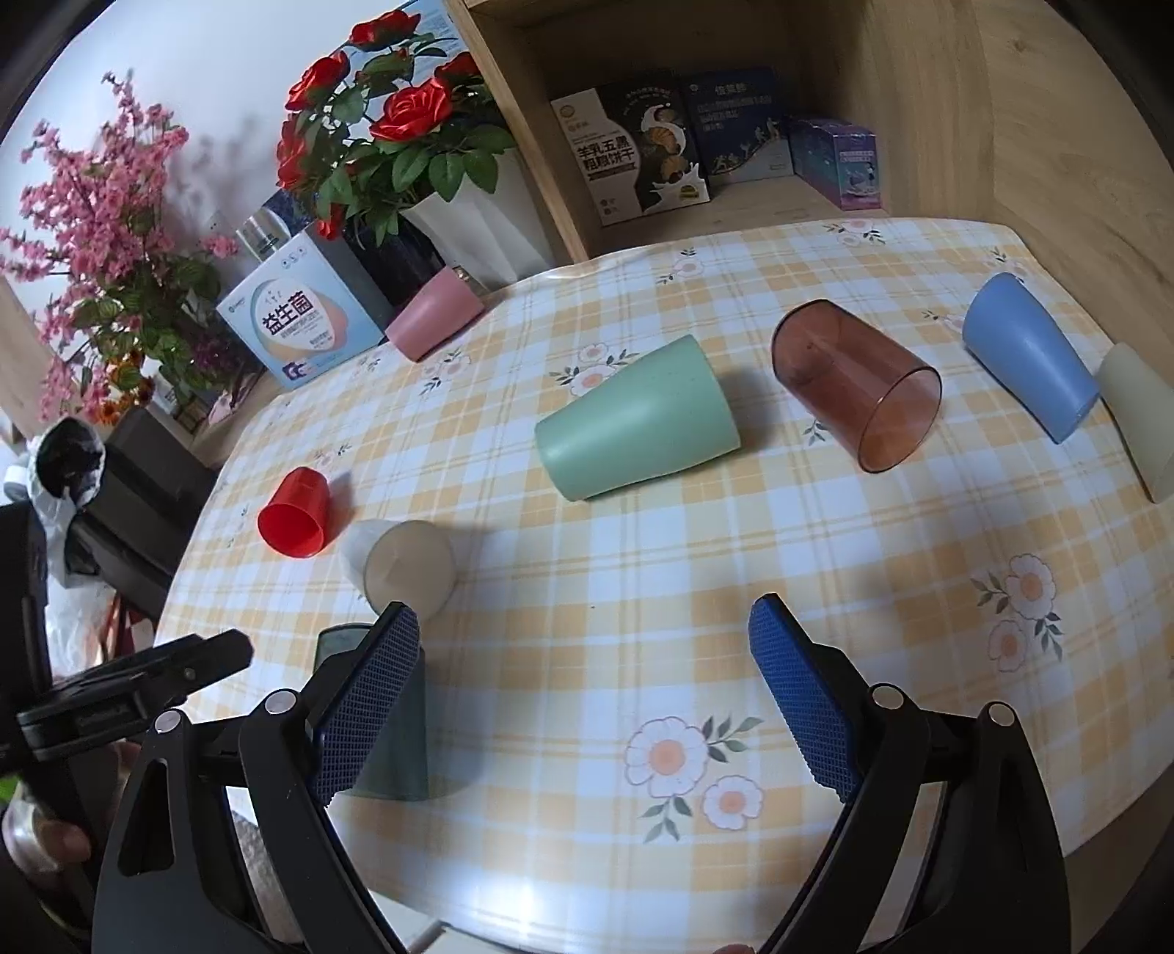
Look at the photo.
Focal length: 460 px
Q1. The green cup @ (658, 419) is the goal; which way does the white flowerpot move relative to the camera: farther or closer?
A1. closer

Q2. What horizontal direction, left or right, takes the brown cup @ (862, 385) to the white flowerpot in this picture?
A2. left

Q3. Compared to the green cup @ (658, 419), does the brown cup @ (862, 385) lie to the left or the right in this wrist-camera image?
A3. right

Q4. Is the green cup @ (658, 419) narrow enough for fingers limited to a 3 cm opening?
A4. no

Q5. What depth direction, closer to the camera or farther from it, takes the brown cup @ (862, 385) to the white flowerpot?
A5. farther

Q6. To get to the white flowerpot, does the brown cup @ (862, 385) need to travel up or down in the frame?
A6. up

